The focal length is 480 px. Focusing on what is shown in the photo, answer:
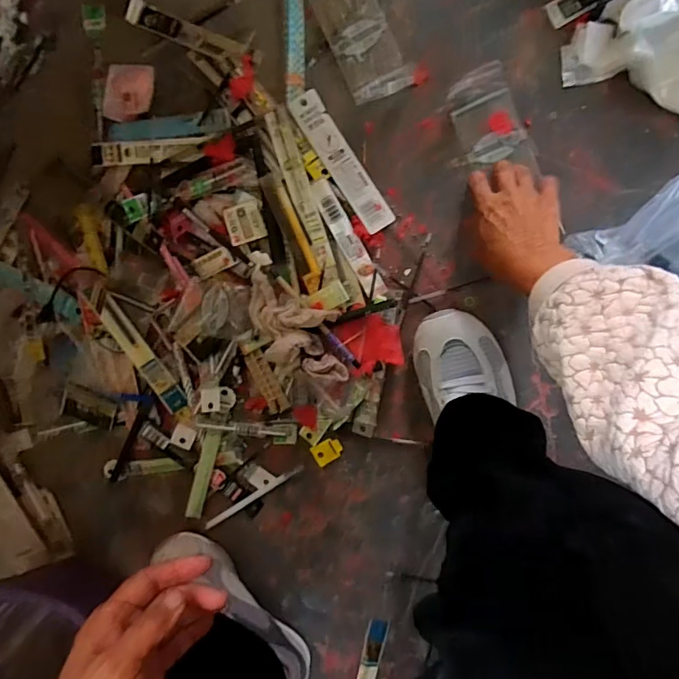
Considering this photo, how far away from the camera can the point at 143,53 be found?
0.553 metres

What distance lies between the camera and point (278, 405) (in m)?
0.581

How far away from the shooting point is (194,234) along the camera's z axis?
22.33 inches

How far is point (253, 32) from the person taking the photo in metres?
0.534

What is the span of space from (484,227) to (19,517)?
70.1 centimetres

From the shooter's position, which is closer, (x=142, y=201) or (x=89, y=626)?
(x=89, y=626)

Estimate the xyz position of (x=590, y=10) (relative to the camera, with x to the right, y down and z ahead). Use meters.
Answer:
(0.258, -0.337, 0.487)

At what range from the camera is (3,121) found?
57.9cm

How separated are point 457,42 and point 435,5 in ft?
0.150

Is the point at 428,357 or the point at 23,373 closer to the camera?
the point at 428,357

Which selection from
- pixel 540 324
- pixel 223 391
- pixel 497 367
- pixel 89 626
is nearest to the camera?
pixel 89 626

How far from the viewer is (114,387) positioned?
585 millimetres

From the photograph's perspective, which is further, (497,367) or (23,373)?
(23,373)

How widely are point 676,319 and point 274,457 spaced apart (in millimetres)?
448

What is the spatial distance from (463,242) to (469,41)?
21.2 centimetres

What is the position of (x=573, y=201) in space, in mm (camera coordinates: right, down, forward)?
(261, -154, 531)

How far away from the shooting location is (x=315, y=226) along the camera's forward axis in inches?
21.31

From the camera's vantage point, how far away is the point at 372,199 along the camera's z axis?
1.779ft

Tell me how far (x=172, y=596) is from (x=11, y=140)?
1.905 ft

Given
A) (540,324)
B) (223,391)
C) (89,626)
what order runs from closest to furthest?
(89,626) < (540,324) < (223,391)

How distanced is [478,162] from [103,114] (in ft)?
1.452

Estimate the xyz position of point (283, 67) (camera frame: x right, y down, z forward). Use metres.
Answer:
(-0.063, -0.306, 0.535)

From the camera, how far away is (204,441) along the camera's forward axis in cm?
58.5
